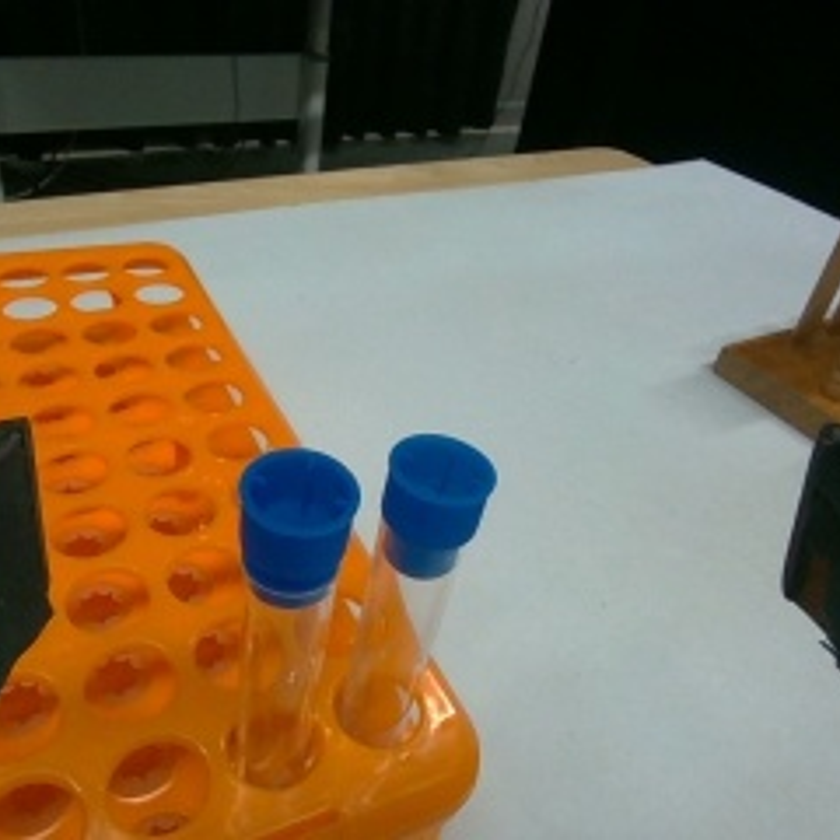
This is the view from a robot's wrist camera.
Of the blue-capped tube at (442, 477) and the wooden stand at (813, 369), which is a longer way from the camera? wooden stand
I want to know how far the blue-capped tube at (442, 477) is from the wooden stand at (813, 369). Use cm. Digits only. 32
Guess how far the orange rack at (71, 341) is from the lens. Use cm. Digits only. 25
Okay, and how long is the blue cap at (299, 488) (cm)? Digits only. 2
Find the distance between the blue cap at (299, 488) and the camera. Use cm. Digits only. 11
